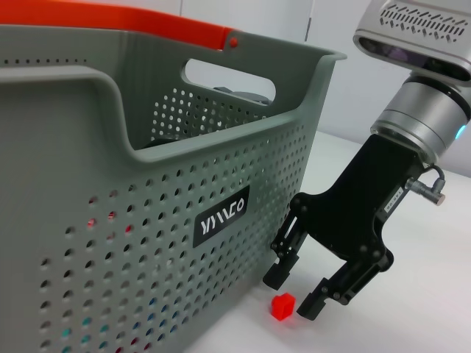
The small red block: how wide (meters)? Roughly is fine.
0.02 metres

